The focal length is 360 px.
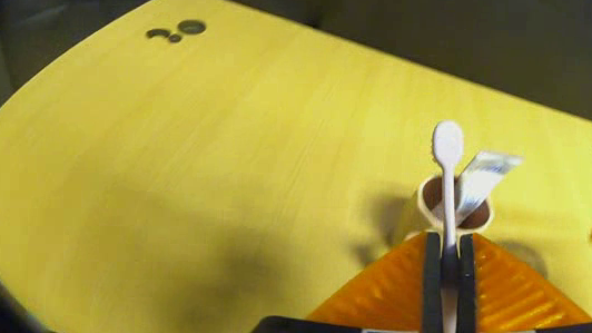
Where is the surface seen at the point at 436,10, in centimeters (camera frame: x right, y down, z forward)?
(21.7, -28.8, 49.2)

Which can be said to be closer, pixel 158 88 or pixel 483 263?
pixel 483 263

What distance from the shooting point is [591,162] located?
48.1 cm

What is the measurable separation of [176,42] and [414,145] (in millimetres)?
434

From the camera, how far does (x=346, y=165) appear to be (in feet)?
1.47

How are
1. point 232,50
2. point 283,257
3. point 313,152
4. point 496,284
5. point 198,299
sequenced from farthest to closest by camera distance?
point 232,50 → point 313,152 → point 283,257 → point 198,299 → point 496,284

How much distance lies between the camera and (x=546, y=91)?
0.55 meters

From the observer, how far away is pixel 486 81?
1.918ft

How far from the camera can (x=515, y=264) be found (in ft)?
0.35

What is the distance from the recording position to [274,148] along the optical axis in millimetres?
452

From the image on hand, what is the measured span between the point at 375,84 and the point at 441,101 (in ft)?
0.39

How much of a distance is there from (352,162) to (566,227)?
32.0 cm

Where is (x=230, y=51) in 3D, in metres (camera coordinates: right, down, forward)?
(-0.119, -0.201, 0.566)

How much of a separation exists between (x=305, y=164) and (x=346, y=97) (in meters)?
0.16

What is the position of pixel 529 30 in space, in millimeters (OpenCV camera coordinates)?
(375, -250, 450)

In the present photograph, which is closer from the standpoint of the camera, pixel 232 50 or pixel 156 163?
pixel 156 163

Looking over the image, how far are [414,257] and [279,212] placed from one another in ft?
0.91

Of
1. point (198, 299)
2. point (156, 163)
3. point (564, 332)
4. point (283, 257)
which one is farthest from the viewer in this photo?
point (156, 163)

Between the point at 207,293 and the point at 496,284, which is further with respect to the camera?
the point at 207,293

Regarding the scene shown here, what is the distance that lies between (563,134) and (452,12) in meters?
0.35

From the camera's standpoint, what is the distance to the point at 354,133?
486 millimetres

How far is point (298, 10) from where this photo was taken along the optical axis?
60.4 cm

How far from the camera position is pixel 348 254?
0.37 m
